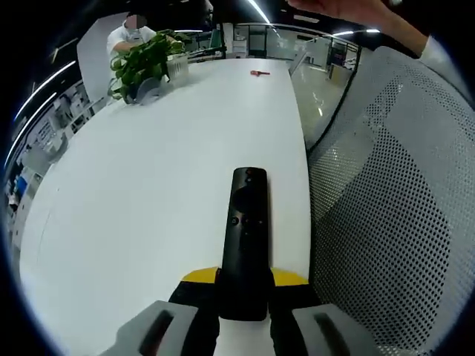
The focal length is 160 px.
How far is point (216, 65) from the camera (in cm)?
75.2
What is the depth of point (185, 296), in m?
0.064
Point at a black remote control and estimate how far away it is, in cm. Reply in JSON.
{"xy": [245, 276], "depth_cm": 10.7}
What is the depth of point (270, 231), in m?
0.147
